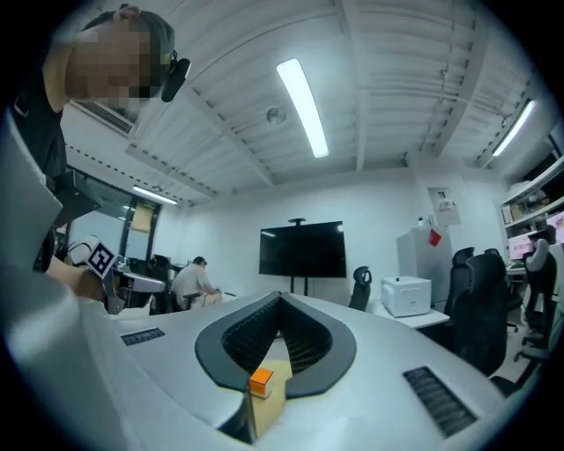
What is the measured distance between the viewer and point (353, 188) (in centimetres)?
286.7

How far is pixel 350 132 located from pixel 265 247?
115.79 inches

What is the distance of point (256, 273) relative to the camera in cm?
326.7

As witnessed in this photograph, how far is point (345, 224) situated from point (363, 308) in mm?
1961

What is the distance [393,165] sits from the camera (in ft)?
8.453

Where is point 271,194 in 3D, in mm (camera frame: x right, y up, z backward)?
(-107, 952, -3797)

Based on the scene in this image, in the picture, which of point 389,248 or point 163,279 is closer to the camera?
point 163,279

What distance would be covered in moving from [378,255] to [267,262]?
7.449 feet

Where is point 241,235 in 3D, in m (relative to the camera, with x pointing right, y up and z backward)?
(-0.981, -0.256, -3.803)

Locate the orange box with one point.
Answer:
(260, 381)

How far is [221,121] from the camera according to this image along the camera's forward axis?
197.3 cm

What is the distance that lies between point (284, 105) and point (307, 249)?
2.533 metres

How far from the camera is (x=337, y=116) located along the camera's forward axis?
186.1cm

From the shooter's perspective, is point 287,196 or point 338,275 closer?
point 338,275

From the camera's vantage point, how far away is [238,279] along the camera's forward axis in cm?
342.7

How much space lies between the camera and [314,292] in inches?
101.31

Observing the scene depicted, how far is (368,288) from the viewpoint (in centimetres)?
119.1

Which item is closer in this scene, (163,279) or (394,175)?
(163,279)
